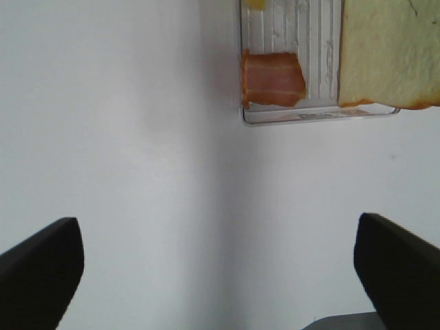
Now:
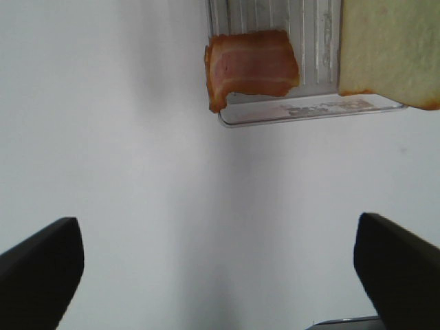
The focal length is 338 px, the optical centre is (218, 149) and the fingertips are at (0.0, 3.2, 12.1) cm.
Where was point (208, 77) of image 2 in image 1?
[242, 78]
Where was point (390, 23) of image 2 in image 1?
[382, 45]
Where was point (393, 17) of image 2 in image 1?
[384, 41]
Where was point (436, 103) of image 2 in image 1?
[421, 103]
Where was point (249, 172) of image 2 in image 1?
[262, 171]
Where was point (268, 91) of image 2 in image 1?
[280, 102]
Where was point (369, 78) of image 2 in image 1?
[365, 89]
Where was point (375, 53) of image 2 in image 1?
[370, 69]
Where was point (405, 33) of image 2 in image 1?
[394, 52]
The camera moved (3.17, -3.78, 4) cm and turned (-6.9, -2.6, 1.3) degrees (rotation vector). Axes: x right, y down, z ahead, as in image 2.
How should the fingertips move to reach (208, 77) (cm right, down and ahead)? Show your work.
In image 1: (242, 78)
Lens distortion: small
Corrected for the turn = (242, 78) rotated by (6.9, 2.6, -1.3) degrees = (256, 33)
Disparity in x = 256 - 208 = 48 px
Pixels from centre = 256 - 218 = 38 px
Depth = (focal length * move right - pixels from centre * move ahead) / disparity = (338 * 3.17 - 38 * 4) / 48 = (1071.46 - 152) / 48 = 919.46 / 48 = 19.2 cm
Right of the camera = (x - centre x) * depth / focal length = (208 - 218) * 19.2 / 338 = -0.6 cm
Down from the camera = (y - centre y) * depth / focal length = (77 - 149) * 19.2 / 338 = -4.1 cm
Offset = (right, down, depth) - fingertips = (-0.6, -4.1, 19.2) - (0.0, 3.2, 12.1) = (-0.6, -7.3, 7.1) cm
Between the fingers? no
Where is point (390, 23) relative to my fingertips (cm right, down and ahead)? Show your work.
In image 1: (382, 45)
Lens distortion: small
Corrected for the turn = (382, 45) rotated by (6.9, 2.6, -1.3) degrees = (407, -9)
Disparity in y = -9 - 23 = -32 px
Pixels from centre = -9 - 149 = -158 px
Depth = (focal length * move down - pixels from centre * move ahead) / disparity = (338 * (-3.78) - (-158) * 4) / (-32) = (-1277.64 - (-632)) / (-32) = -645.64 / (-32) = 20.2 cm
Right of the camera: about 10.1 cm
Down from the camera: about -7.5 cm
Offset = (right, down, depth) - fingertips = (10.1, -7.5, 20.2) - (0.0, 3.2, 12.1) = (10.1, -10.7, 8.1) cm
Between the fingers? no
